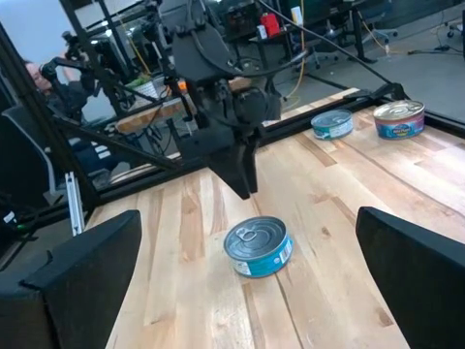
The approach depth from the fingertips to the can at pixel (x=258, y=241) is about 25.4 cm.
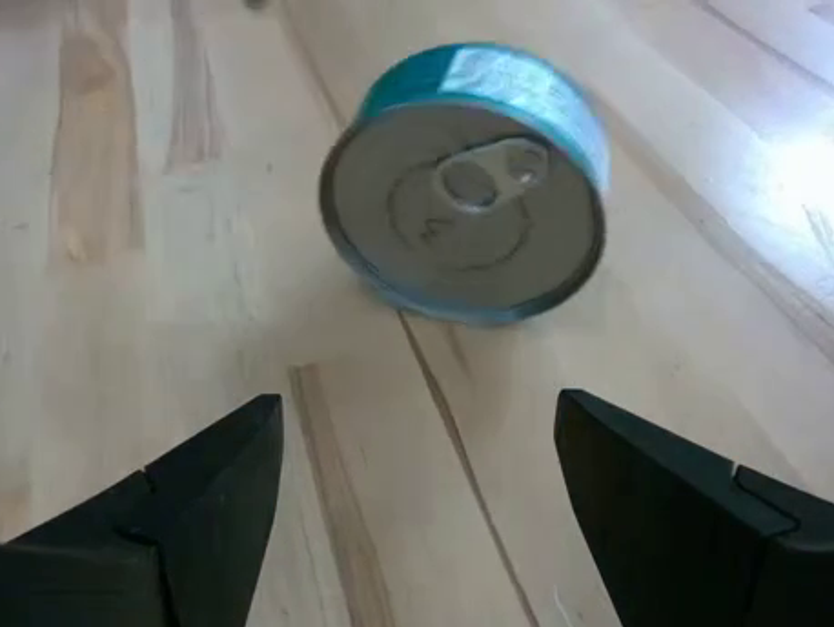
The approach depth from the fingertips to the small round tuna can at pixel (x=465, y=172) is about 6.9 cm.
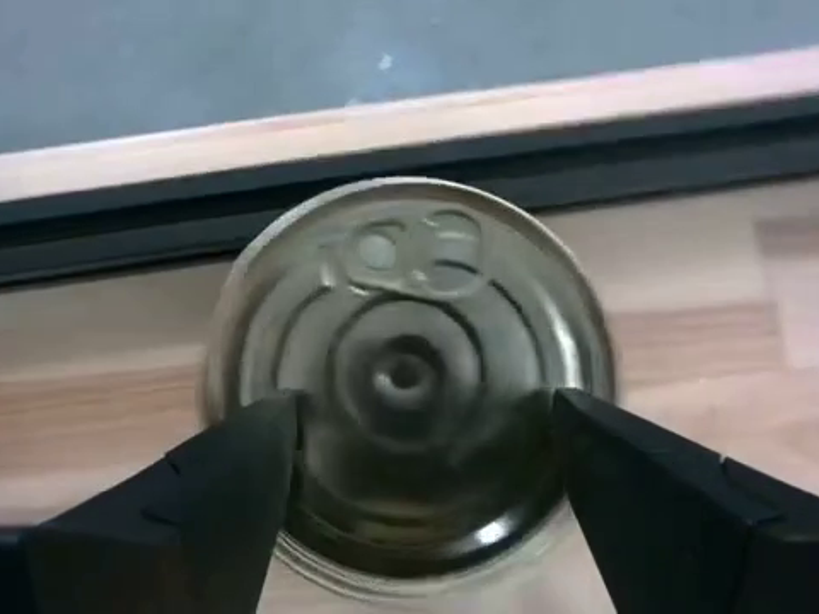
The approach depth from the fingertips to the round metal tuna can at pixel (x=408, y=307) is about 1.4 cm.
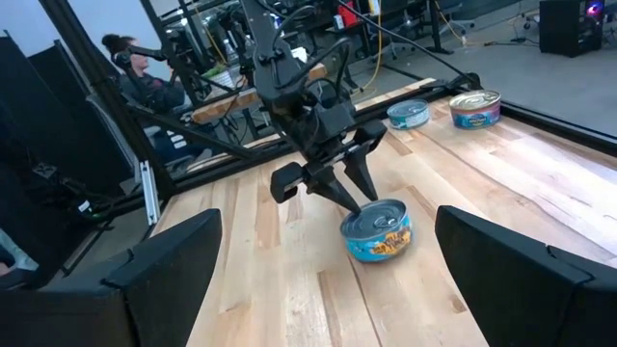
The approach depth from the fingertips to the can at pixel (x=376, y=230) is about 22.2 cm.
